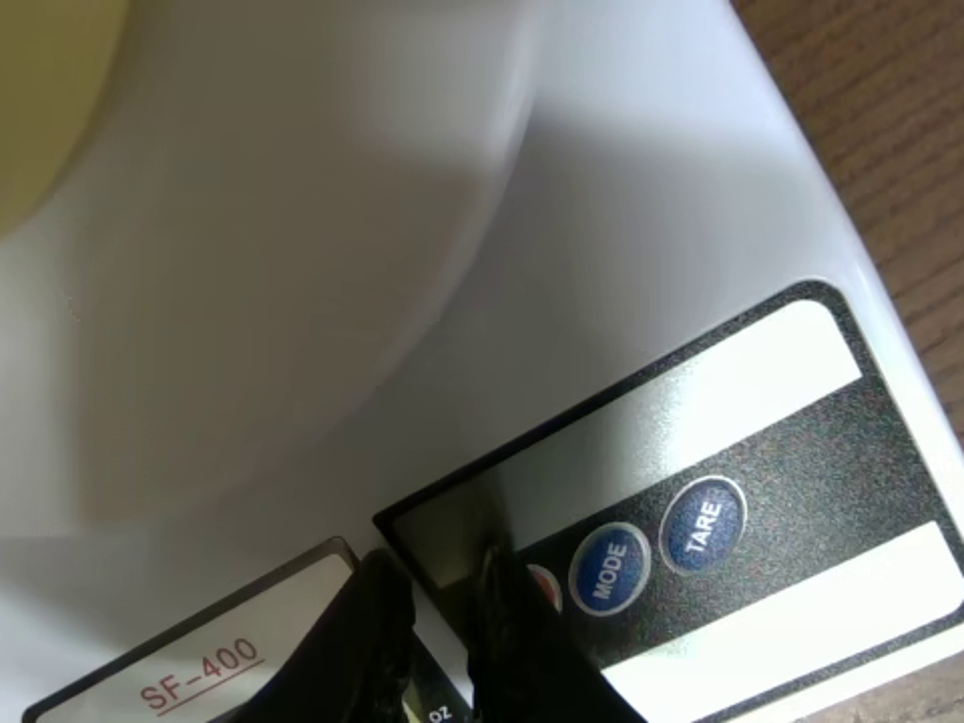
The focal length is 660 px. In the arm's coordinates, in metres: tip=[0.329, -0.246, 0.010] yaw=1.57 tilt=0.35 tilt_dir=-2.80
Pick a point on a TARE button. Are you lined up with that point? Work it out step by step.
TARE button: at (705, 525)
Going straight down, the gripper lands at: (437, 593)
Gap right in the picture ≈ 0.037 m
Gap up in the picture ≈ 0.012 m
Picture right, in the arm's axes = (cos(yaw), sin(yaw)) = (cos(1.57), sin(1.57)) = (0.001, 1.000)
Picture up, in the arm's axes = (-sin(yaw), cos(yaw)) = (-1.000, 0.001)
Move = gap right × picture right + gap up × picture up = 0.037 × (0.001, 1.000) + 0.012 × (-1.000, 0.001) = (-0.012, 0.037) m
Goal = tip + move = (0.329, -0.246) + (-0.012, 0.037) = (0.317, -0.209) m
Length of the move = √((-0.012)² + 0.037²) = 0.039 m
Lined up (within 0.02 m)? 0.039 ≥ 0.02, so no
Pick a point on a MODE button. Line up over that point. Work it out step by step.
MODE button: at (609, 569)
Going straight down, the gripper lands at: (437, 593)
Gap right in the picture ≈ 0.024 m
Gap up in the picture ≈ 0.005 m
Picture right, in the arm's axes = (cos(yaw), sin(yaw)) = (cos(1.57), sin(1.57)) = (0.001, 1.000)
Picture up, in the arm's axes = (-sin(yaw), cos(yaw)) = (-1.000, 0.001)
Move = gap right × picture right + gap up × picture up = 0.024 × (0.001, 1.000) + 0.005 × (-1.000, 0.001) = (-0.005, 0.024) m
Goal = tip + move = (0.329, -0.246) + (-0.005, 0.024) = (0.324, -0.222) m
Length of the move = √((-0.005)² + 0.024²) = 0.025 m
Lined up before the move (within 0.02 m)? 0.025 ≥ 0.02, so no
